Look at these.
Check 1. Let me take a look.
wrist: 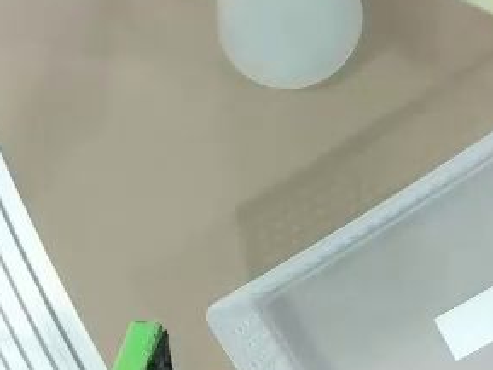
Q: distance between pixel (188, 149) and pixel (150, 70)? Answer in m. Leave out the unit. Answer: 0.069
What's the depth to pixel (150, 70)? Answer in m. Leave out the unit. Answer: 0.470
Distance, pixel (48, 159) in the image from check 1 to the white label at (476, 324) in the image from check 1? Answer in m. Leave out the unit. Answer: 0.353
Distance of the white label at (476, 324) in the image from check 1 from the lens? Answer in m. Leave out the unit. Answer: 0.410
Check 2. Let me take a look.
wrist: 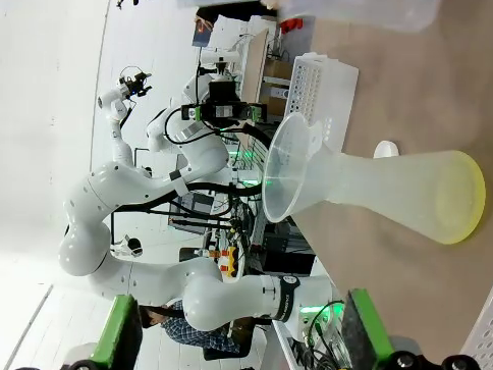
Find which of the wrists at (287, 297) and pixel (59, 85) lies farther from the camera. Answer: pixel (59, 85)
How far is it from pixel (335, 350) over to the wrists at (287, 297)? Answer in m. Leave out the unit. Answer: 0.188
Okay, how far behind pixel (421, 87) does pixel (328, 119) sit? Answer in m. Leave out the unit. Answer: 0.223
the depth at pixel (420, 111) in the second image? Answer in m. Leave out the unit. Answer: 0.473
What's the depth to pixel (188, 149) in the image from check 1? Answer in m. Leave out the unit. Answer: 0.460
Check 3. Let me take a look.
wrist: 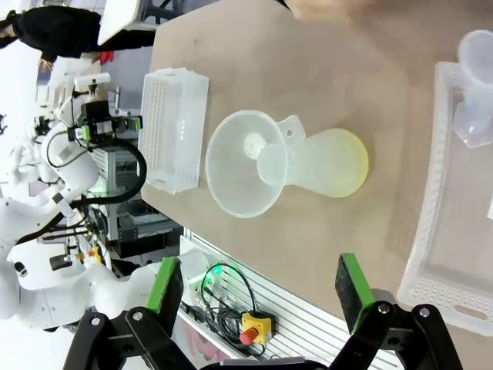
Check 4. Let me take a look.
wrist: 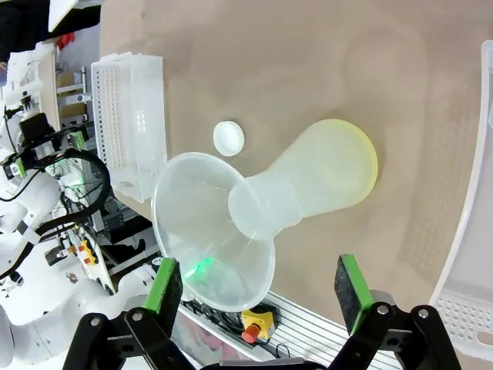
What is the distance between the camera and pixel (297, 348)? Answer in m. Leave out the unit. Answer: 0.681
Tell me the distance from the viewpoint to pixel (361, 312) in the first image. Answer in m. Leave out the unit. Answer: 0.428
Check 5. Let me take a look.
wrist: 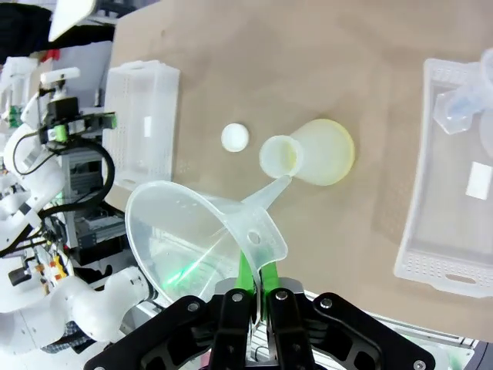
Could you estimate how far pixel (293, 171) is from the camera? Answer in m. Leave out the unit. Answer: 0.295
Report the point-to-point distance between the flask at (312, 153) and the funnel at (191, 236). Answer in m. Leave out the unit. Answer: 0.180
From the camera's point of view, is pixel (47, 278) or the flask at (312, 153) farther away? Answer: pixel (47, 278)
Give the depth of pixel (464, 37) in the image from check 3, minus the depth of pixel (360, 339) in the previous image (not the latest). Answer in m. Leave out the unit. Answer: 0.180
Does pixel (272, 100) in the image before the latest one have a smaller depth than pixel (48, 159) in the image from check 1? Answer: Yes
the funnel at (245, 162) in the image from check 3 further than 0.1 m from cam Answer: Yes
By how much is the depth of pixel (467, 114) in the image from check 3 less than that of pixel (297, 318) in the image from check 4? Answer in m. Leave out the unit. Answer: 0.374
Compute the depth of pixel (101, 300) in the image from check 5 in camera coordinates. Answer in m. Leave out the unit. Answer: 0.597
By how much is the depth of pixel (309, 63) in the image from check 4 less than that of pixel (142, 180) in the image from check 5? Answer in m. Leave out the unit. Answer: 0.325
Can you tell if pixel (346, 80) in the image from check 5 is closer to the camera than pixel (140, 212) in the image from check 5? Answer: No
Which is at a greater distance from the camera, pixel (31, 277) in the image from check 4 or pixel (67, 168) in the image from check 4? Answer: pixel (31, 277) in the image from check 4
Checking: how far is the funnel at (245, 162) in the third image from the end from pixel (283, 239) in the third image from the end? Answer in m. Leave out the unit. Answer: 0.248
